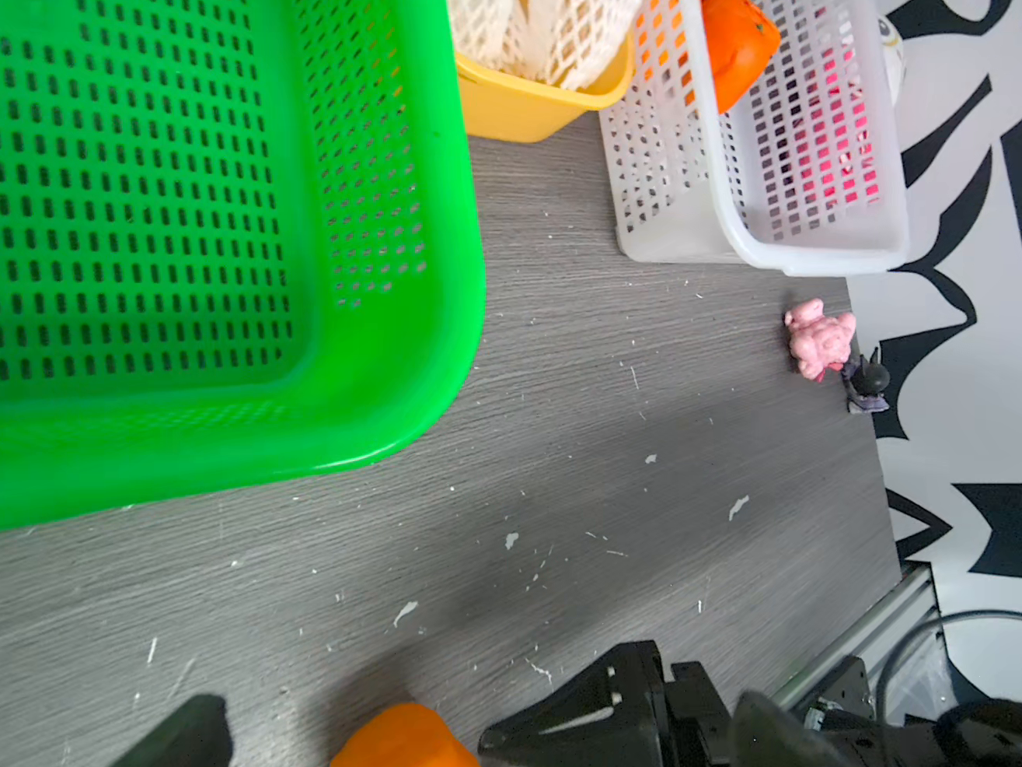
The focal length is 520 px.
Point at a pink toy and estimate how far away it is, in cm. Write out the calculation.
Position in the image: (817, 334)
Opposite edges: (808, 301), (837, 369)
Size in pixels = sqrt((837 - 808)**2 + (369 - 301)**2) = 74 px
True size ~ 6.6 cm
Distance from the camera = focal length * true size / size in pixels = 520 * 6.6 / 74 = 46.4 cm
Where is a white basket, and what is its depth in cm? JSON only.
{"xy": [771, 184], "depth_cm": 47.1}
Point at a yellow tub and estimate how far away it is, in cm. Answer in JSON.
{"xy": [511, 110], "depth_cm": 28.8}
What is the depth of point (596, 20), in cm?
27.0
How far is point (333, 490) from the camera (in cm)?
25.7
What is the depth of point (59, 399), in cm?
19.7
